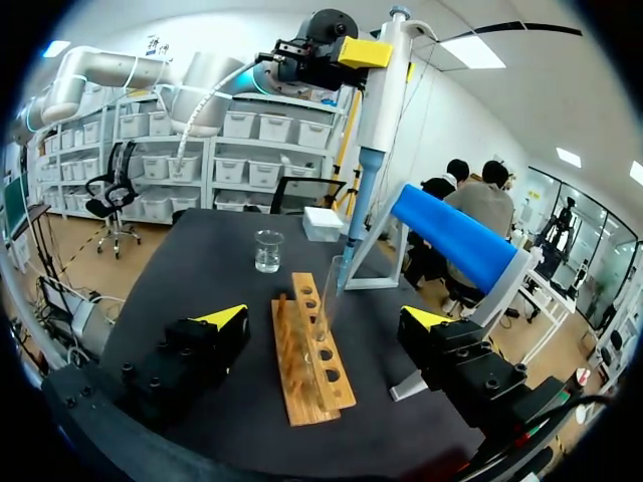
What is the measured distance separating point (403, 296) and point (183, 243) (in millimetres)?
603

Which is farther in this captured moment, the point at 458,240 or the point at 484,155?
the point at 484,155

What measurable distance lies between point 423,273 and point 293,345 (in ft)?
4.979

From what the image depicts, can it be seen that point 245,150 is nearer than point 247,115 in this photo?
No

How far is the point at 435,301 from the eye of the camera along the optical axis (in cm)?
174.0

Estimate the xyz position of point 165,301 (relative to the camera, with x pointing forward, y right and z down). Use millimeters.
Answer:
(310, -312, 130)

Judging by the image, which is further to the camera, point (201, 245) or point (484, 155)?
point (484, 155)

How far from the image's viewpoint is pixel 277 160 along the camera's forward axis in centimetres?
205.8

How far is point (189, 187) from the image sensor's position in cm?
192.7

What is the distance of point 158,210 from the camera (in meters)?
1.600

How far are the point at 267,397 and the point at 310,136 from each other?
73.77 inches

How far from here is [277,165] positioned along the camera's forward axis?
5.649ft

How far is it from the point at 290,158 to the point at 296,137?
9.37 inches

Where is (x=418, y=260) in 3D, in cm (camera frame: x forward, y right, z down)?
(153.3, 71.8, 19.9)

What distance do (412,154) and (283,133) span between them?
1823mm

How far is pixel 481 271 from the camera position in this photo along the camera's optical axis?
0.212 metres

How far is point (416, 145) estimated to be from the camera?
2549 millimetres

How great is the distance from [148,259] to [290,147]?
161.0 cm

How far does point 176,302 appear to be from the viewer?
31.9cm

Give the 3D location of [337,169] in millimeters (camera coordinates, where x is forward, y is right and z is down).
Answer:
(1834, 99, -587)

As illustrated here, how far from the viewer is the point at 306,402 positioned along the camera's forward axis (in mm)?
221

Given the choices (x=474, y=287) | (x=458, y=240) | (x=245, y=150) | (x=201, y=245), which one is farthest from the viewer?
(x=245, y=150)

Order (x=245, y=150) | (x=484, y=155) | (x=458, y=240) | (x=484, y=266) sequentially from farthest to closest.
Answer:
(x=484, y=155) > (x=245, y=150) > (x=458, y=240) > (x=484, y=266)
